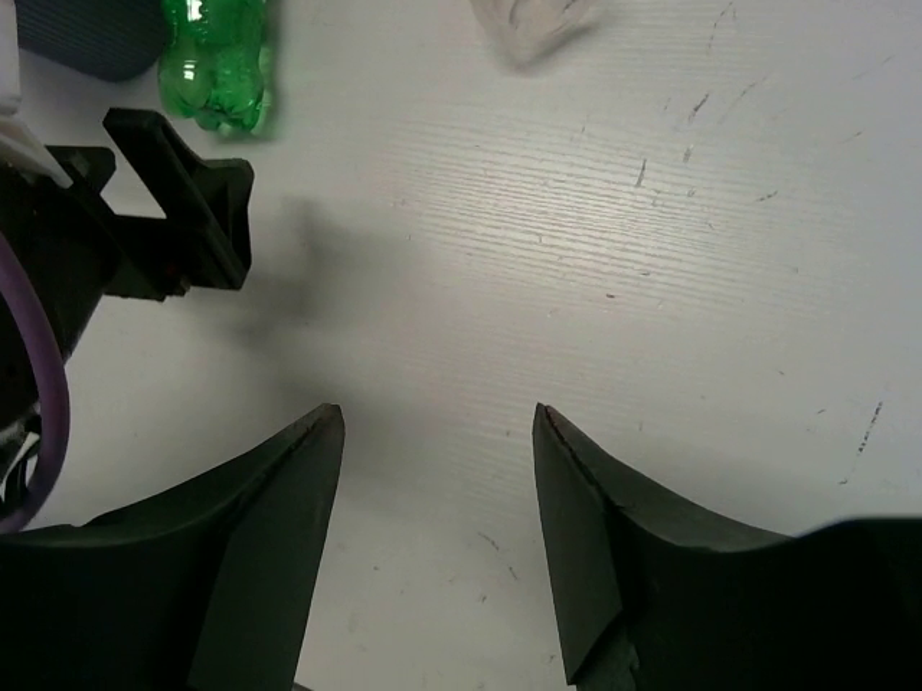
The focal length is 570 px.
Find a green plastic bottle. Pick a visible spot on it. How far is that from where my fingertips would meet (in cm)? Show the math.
Where the fingertips would meet: at (437, 416), depth ≈ 14.9 cm
Green plastic bottle: at (212, 79), depth ≈ 34.1 cm
Forward = object depth − fingertip depth = 34.1 − 14.9 = 19.2 cm
Right of the fingertips ≈ -14.5 cm
Down from the fingertips ≈ -18.4 cm
Distance = √(forward² + right² + down²) = √(19.2² + (-14.5)² + (-18.4)²) = 30.3 cm
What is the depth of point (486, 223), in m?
0.336
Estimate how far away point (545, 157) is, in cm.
32.3
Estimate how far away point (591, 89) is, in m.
0.314
